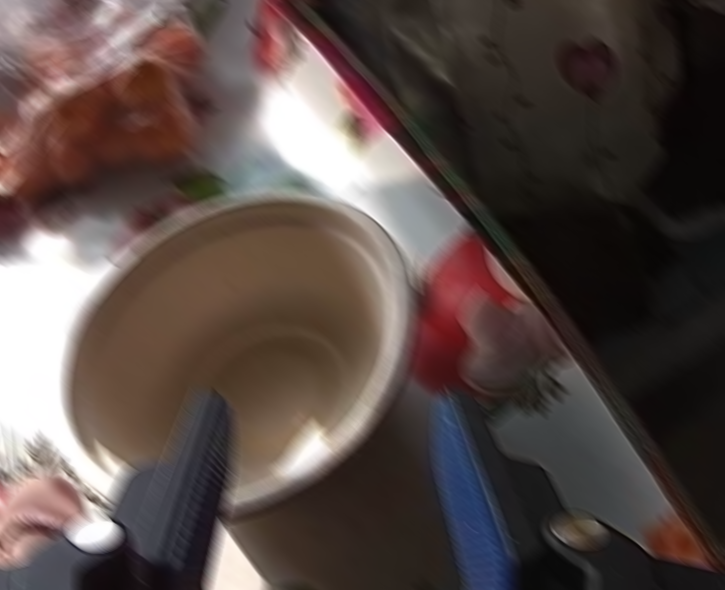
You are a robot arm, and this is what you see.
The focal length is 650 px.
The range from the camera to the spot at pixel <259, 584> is 20.3 cm.
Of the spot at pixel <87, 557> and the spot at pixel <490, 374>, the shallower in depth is the spot at pixel <87, 557>.
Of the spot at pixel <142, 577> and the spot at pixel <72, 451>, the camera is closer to the spot at pixel <142, 577>.
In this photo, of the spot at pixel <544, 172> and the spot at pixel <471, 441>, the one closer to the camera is the spot at pixel <471, 441>.
